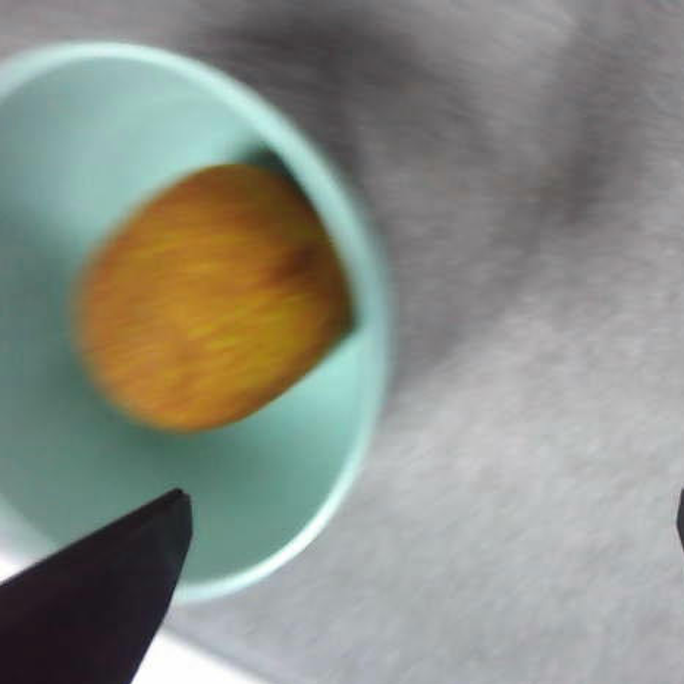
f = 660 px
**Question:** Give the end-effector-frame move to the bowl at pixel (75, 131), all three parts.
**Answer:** 0.085 meters to the left, 0.064 meters up, 0.060 meters forward

